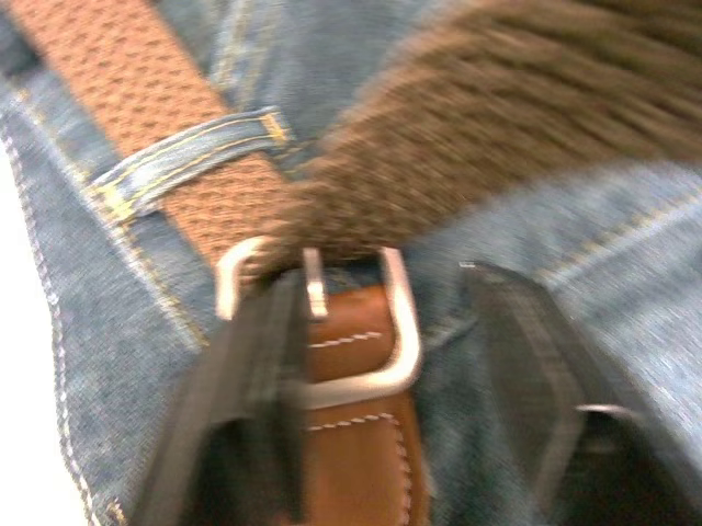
the brown braided belt located at (x=165, y=122) vs the surface at (x=517, y=275) closest - the surface at (x=517, y=275)
the silver buckle located at (x=399, y=330) depth - 92 mm
nearer of the surface at (x=196, y=141) and the surface at (x=351, y=468) - the surface at (x=351, y=468)
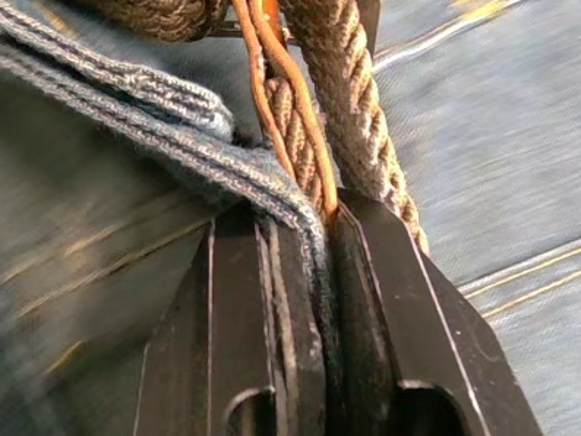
the surface at (x=471, y=177) vs the surface at (x=155, y=85) closest - the surface at (x=155, y=85)
the surface at (x=325, y=226) depth - 80 mm
nearer of the surface at (x=73, y=3) and the surface at (x=192, y=305) - the surface at (x=192, y=305)
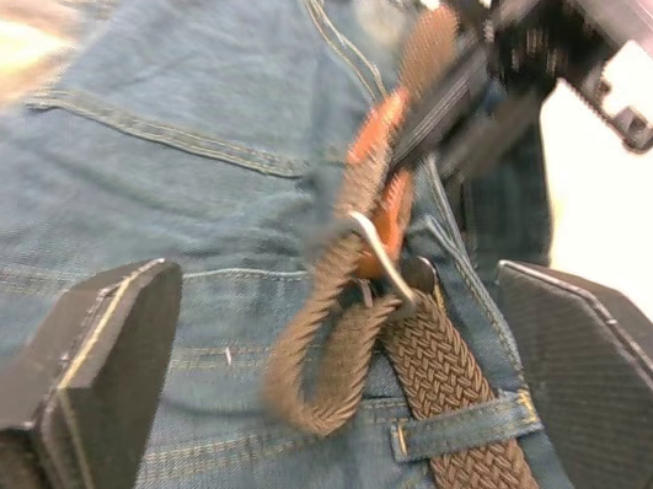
the braided belt located at (x=460, y=393) vs the surface at (x=599, y=422) closest - the surface at (x=599, y=422)
the surface at (x=367, y=336) depth - 192 mm
nearer of the surface at (x=581, y=363) and the surface at (x=244, y=136) - the surface at (x=581, y=363)
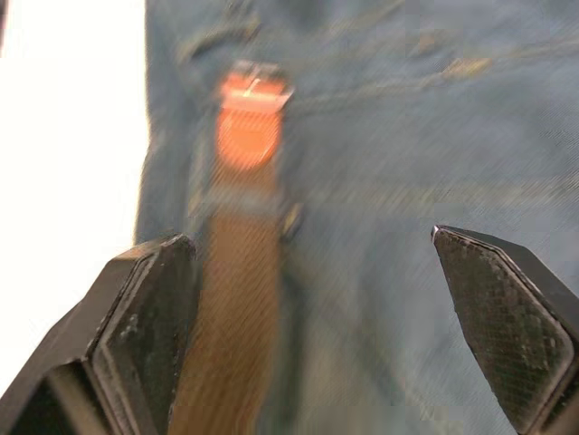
the surface at (x=360, y=279) vs the surface at (x=372, y=159) closest - the surface at (x=360, y=279)
the surface at (x=104, y=308) depth - 62 mm
nearer of the surface at (x=445, y=137) and the surface at (x=368, y=248) - the surface at (x=368, y=248)
